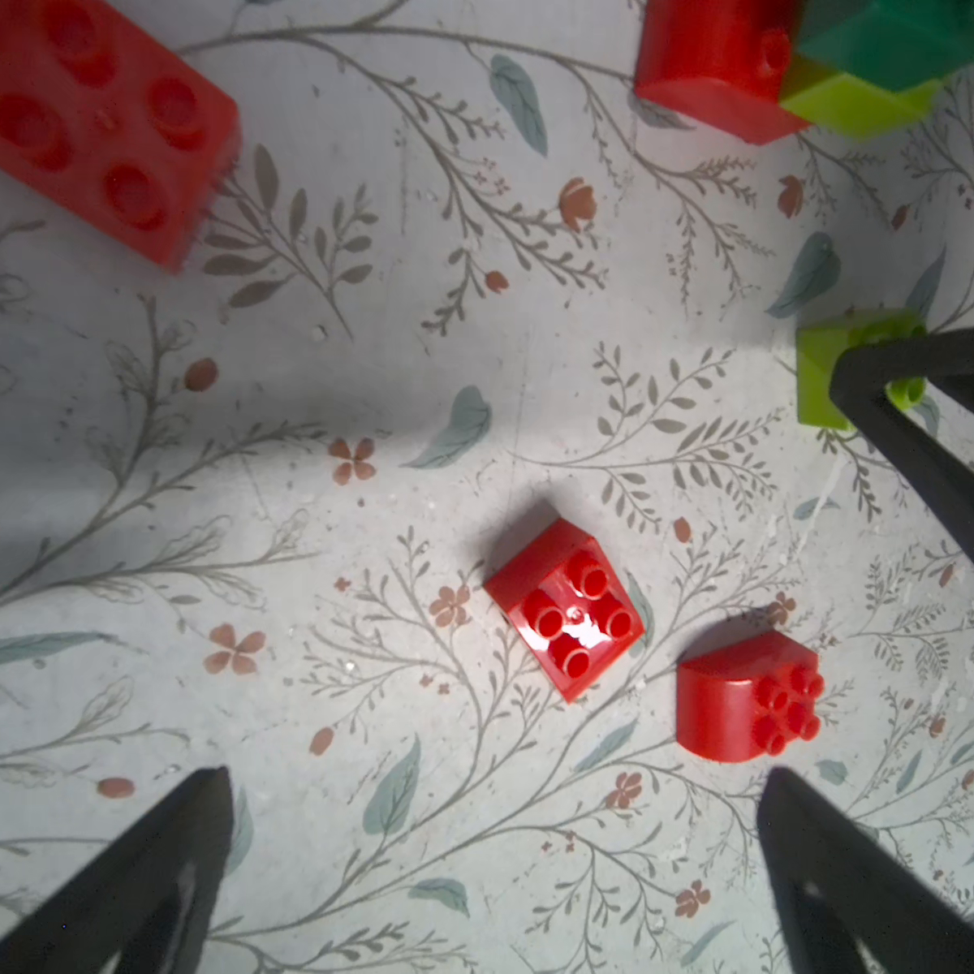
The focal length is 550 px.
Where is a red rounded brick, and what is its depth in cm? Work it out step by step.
Location: (743, 700)
Edges: (675, 721), (824, 678)
Size in the image = sqrt((824 - 675)**2 + (721 - 678)**2) = 155 px
True size ~ 5.4 cm
Depth = focal length * true size / size in the image = 550 * 5.4 / 155 = 19.2 cm
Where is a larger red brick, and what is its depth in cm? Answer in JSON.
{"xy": [73, 126], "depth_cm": 9.2}
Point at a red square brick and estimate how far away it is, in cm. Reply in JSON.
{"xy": [566, 621], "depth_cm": 14.8}
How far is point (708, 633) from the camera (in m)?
0.201
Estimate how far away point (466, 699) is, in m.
0.169
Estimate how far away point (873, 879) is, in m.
0.069
